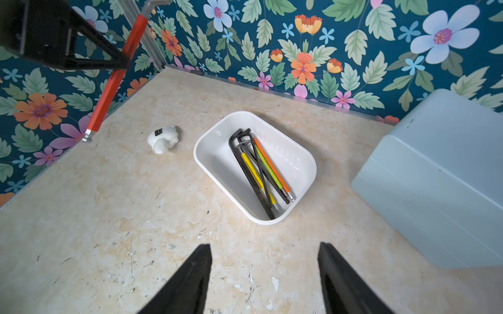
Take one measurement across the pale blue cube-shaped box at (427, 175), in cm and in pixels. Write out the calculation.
Actual span ≈ 23.5 cm
Opposite edges: (427, 97), (427, 258)
Span in pixels = 258 - 97 = 161 px
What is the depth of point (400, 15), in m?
0.305
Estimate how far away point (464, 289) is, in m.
0.265
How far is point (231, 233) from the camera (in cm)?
34.2
